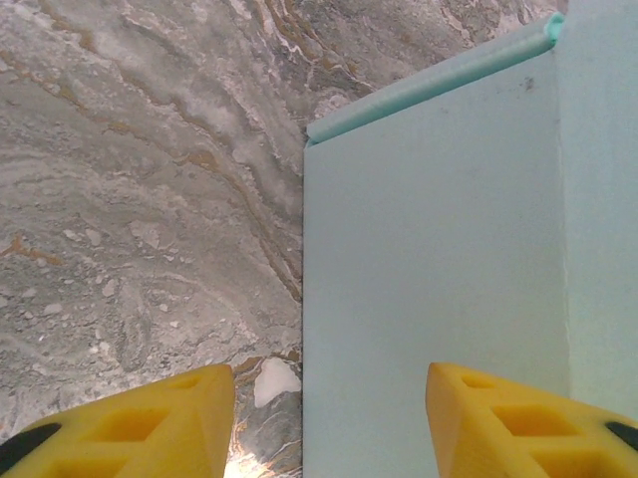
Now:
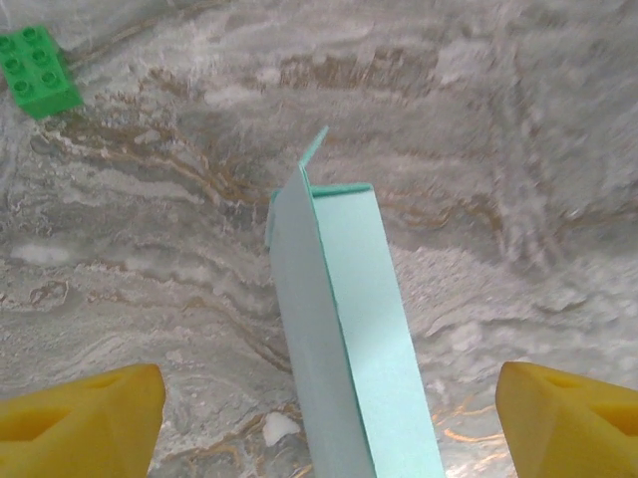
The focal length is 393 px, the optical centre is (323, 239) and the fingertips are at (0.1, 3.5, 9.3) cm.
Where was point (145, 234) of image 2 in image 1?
[145, 11]
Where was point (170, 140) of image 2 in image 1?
out of view
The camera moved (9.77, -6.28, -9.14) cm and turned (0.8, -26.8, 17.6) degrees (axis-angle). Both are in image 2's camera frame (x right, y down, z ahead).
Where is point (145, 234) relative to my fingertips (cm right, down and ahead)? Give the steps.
Match in image 1: (145, 11)
Lens distortion: small
With the camera's turn undone = (145, 11) rotated by (-0.8, 26.8, -17.6) degrees = (287, 75)
Disparity in y = 75 - 234 = -159 px
Pixels from centre = 75 - 239 = -164 px
Depth = (focal length * move down - pixels from centre * move ahead) / disparity = (393 * (-6.28) - (-164) * (-9.14)) / (-159) = (-2468.04 - 1498.96) / (-159) = -3967 / (-159) = 24.9 cm
Right of the camera ≈ -11.5 cm
Down from the camera ≈ -0.3 cm
From the fingertips = (right, down, depth) - fingertips = (-11.5, -0.3, 24.9) - (0.1, 3.5, 9.3) = (-11.6, -3.8, 15.6) cm
Would the fingertips close on that exact spot? no
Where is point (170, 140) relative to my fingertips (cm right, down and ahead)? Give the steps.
Match in image 1: out of view, so can't triangulate
Estimated depth ≈ 26.0 cm
Right of the camera = (x - centre x) * depth / focal length = (170 - 323) * 26.0 / 393 = -10.1 cm
Down from the camera = (y - centre y) * depth / focal length = (140 - 239) * 26.0 / 393 = -6.5 cm
From the fingertips = (right, down, depth) - fingertips = (-10.1, -6.5, 26.0) - (0.1, 3.5, 9.3) = (-10.2, -10.0, 16.7) cm
Would the fingertips close on that exact spot? no
